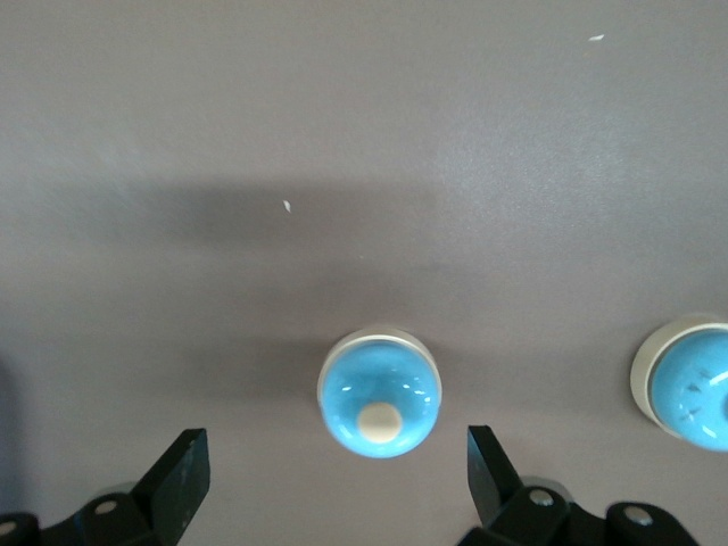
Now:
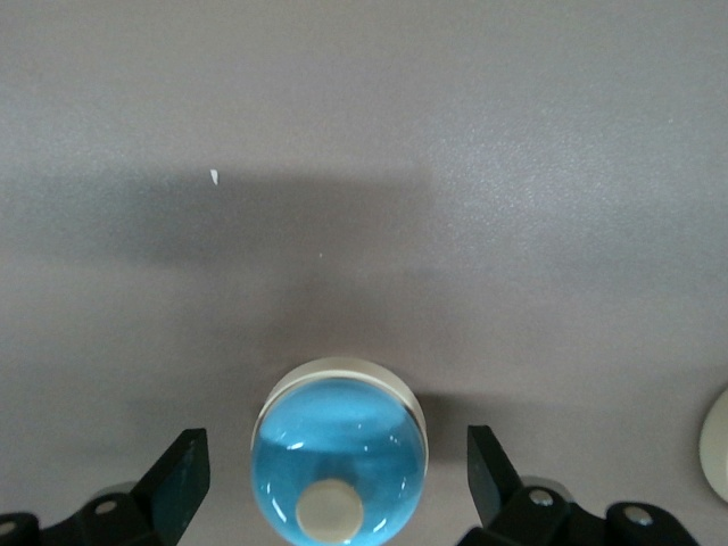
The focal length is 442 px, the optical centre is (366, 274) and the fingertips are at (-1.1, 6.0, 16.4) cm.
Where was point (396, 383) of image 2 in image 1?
[416, 343]
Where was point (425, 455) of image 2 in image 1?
[438, 389]
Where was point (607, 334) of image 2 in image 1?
[563, 304]
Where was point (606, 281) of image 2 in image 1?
[560, 267]
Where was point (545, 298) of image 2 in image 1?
[518, 281]
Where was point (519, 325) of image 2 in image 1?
[501, 300]
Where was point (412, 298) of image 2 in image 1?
[425, 283]
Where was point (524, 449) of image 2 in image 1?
[508, 388]
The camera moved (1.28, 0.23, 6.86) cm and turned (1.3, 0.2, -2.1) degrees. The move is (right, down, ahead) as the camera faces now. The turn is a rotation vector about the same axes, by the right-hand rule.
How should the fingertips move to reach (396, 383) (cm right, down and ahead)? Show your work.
Match in image 1: (416, 343)
Lens distortion: small
With the camera's turn undone = (416, 343) rotated by (-1.3, -0.2, 2.1) degrees = (412, 355)
Shift in y = 355 - 383 = -28 px
Pixels from centre = 355 - 274 = 81 px
Depth = (focal length * move down - pixels from centre * move ahead) / shift = (442 * 0.23 - 81 * 6.86) / (-28) = (101.66 - 555.66) / (-28) = -454 / (-28) = 16.2 cm
Right of the camera = (x - centre x) * depth / focal length = (396 - 366) * 16.2 / 442 = 1.1 cm
Down from the camera = (y - centre y) * depth / focal length = (383 - 274) * 16.2 / 442 = 4.0 cm
Offset = (right, down, depth) - fingertips = (1.1, 4.0, 16.2) - (-1.1, 6.0, 16.4) = (2.2, -2.0, -0.2) cm
Would closing now pinch that exact spot? no
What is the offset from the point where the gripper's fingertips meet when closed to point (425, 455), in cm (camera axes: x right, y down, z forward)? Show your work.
Match in image 1: (438, 389)
Lens distortion: small
With the camera's turn undone = (438, 389) rotated by (-1.3, -0.2, 2.1) degrees = (432, 402)
Shift in y = 402 - 455 = -53 px
Pixels from centre = 402 - 274 = 128 px
Depth = (focal length * move down - pixels from centre * move ahead) / shift = (442 * 0.23 - 128 * 6.86) / (-53) = (101.66 - 878.08) / (-53) = -776.42 / (-53) = 14.6 cm
Right of the camera = (x - centre x) * depth / focal length = (425 - 366) * 14.6 / 442 = 1.9 cm
Down from the camera = (y - centre y) * depth / focal length = (455 - 274) * 14.6 / 442 = 6.0 cm
Offset = (right, down, depth) - fingertips = (1.9, 6.0, 14.6) - (-1.1, 6.0, 16.4) = (3.0, 0.0, -1.8) cm
Would closing now pinch that exact spot? maybe
